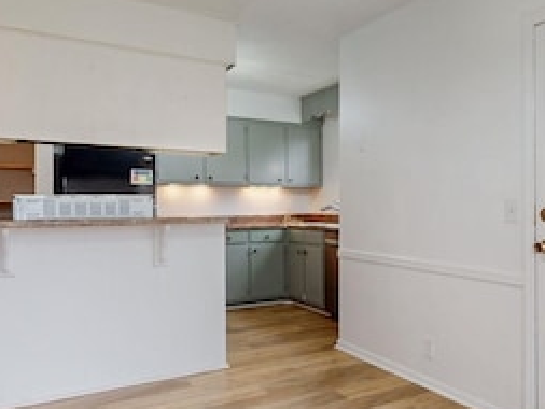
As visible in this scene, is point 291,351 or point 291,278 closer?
point 291,351

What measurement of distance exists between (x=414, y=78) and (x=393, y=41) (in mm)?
388

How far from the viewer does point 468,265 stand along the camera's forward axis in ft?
9.59

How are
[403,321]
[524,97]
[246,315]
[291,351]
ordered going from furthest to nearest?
1. [246,315]
2. [291,351]
3. [403,321]
4. [524,97]

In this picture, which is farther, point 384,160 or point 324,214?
point 324,214

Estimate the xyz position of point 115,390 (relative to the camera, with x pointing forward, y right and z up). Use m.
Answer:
(3.54, -0.95, -1.19)

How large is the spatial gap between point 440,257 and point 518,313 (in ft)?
2.12

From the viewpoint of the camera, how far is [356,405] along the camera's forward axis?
3011mm

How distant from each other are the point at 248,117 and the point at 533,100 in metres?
4.42

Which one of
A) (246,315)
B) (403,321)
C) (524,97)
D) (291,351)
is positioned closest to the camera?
(524,97)

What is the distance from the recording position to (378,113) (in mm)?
3761

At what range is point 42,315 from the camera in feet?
11.4

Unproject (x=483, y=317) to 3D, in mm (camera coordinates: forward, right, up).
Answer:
(2822, 1233, -654)

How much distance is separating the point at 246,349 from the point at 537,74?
3.04 meters

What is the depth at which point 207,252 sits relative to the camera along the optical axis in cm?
387

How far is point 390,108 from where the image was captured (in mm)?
3617

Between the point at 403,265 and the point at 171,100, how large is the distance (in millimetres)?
2028

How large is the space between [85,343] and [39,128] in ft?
4.54

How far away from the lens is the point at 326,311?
5.53m

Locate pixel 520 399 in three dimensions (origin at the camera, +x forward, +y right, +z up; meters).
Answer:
(2.58, 1.34, -1.04)

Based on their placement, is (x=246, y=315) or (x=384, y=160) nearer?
(x=384, y=160)

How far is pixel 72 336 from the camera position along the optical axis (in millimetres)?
3523

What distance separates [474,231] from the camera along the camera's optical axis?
288 cm
